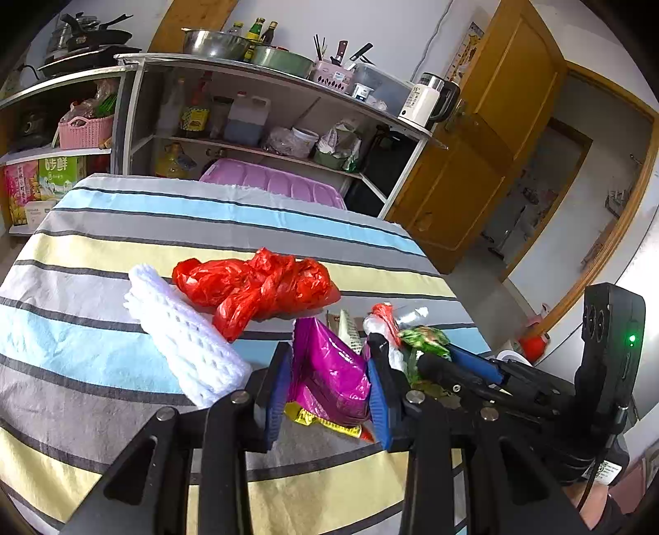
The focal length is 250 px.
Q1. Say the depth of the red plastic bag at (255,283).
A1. ~172mm

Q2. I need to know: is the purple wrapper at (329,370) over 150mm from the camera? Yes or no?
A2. no

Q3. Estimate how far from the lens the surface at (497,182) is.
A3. ~1162mm

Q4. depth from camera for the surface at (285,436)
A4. ~137mm

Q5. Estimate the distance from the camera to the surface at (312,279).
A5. ~189mm

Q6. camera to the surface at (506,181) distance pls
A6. ~1174mm

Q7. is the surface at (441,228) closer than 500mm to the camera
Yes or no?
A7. no

